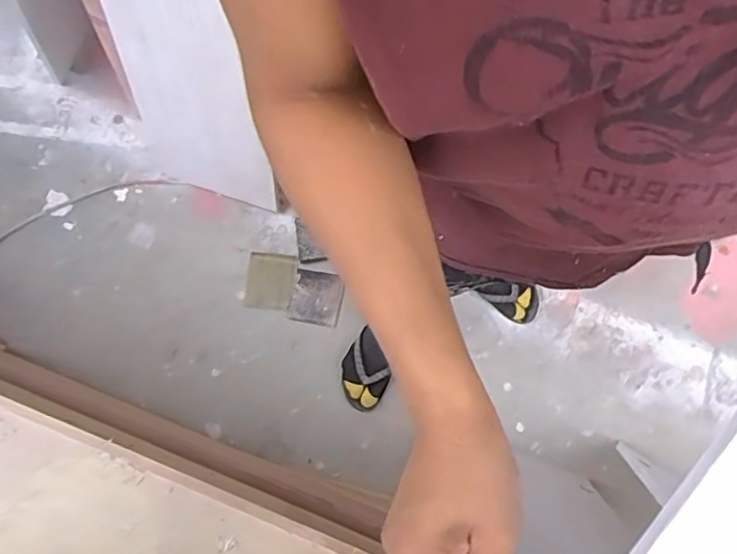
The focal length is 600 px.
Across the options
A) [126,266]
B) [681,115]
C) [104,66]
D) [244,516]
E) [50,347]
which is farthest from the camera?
[104,66]

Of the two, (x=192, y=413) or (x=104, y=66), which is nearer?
(x=192, y=413)

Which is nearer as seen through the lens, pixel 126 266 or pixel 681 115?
pixel 681 115

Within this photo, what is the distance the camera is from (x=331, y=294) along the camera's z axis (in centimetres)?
138.8

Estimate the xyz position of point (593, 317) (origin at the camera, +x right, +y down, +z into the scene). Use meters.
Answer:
(0.525, 0.096, 1.402)

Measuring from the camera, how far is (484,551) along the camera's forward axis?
325 millimetres

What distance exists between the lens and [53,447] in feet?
2.760

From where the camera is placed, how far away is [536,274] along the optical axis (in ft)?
1.944

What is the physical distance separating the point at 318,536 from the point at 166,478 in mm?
225

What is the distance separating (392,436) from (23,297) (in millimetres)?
882

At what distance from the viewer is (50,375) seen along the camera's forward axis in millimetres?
1230

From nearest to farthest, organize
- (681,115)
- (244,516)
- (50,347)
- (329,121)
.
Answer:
(681,115)
(329,121)
(244,516)
(50,347)

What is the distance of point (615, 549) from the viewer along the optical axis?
1180mm

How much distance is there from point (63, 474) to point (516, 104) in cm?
82.6

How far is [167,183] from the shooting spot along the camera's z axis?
1475 millimetres

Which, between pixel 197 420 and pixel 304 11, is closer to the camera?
pixel 304 11

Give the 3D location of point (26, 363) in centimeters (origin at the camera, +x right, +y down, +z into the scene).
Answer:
(-69.3, 17.6, 122.1)

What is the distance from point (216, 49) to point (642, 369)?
1.130 metres

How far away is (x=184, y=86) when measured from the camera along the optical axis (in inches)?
46.52

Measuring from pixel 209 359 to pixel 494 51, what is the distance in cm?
122.6

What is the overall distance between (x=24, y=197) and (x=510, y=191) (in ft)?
4.658

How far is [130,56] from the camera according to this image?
1172 mm

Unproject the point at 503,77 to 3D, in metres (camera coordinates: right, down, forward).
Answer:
(0.059, -0.087, 0.263)
